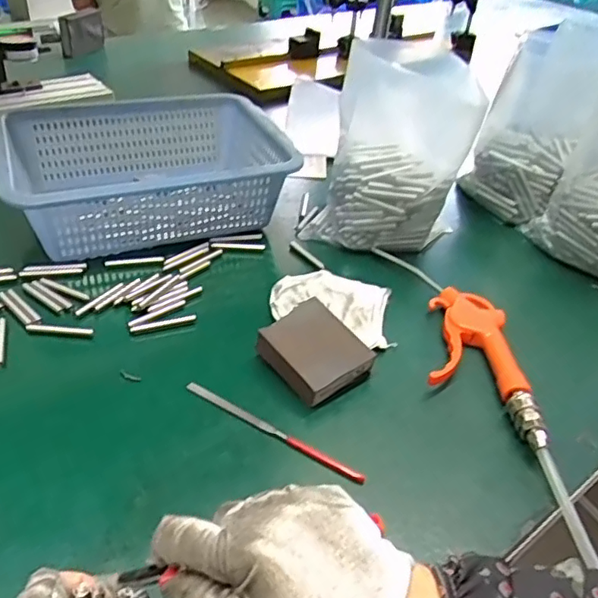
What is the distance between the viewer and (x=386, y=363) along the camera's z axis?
521 mm

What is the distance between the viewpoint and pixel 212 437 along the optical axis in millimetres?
438

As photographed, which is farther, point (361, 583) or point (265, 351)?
point (265, 351)

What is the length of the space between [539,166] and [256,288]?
0.381 metres

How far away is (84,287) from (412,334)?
1.041 feet

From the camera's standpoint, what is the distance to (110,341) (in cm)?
51.1

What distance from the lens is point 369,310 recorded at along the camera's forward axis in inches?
22.15

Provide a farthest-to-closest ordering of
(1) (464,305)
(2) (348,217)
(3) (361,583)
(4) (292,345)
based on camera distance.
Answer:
(2) (348,217), (1) (464,305), (4) (292,345), (3) (361,583)

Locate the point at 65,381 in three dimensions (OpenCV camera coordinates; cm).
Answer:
(-18.8, 6.6, 46.9)

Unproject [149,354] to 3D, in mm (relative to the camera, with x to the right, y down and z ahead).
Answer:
(-128, 47, 502)

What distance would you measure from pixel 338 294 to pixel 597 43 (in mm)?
429

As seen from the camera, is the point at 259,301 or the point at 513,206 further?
the point at 513,206

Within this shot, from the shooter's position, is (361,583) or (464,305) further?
(464,305)

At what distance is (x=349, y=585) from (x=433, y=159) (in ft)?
1.596

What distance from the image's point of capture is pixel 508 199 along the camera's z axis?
724mm

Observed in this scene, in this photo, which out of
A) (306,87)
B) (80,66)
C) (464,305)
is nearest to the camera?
(464,305)

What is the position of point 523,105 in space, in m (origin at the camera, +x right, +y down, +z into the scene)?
(0.282, -0.244, 0.734)

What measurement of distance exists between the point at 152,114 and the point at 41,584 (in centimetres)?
60.0

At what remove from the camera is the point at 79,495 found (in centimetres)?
39.1

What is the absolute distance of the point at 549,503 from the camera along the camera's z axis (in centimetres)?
41.5

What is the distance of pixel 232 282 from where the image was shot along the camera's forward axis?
604mm

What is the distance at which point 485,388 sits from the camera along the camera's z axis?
0.504 meters

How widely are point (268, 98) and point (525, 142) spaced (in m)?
0.482
